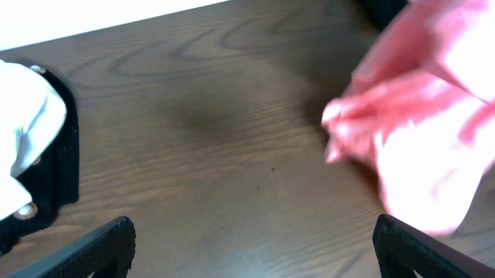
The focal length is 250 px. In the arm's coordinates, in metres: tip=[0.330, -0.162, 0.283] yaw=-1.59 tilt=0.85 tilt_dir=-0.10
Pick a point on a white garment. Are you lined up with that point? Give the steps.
White garment: pixel (33, 111)
Spot straight below the gripper: (229, 238)
Error right in the picture ≈ -0.271 m
Error up in the picture ≈ 0.154 m
Picture right, in the arm's axes = (cos(yaw), sin(yaw)) = (cos(-1.59), sin(-1.59)) = (-0.019, -1.000)
Picture up, in the arm's axes = (-sin(yaw), cos(yaw)) = (1.000, -0.019)
Move = error right × picture right + error up × picture up = -0.271 × (-0.019, -1.000) + 0.154 × (1.000, -0.019) = (0.159, 0.268) m
Goal = tip + move = (0.330, -0.162) + (0.159, 0.268) = (0.489, 0.106) m
Length of the move = √(0.159² + 0.268²) = 0.312 m
Lined up (within 0.02 m)? 0.312 ≥ 0.02, so no
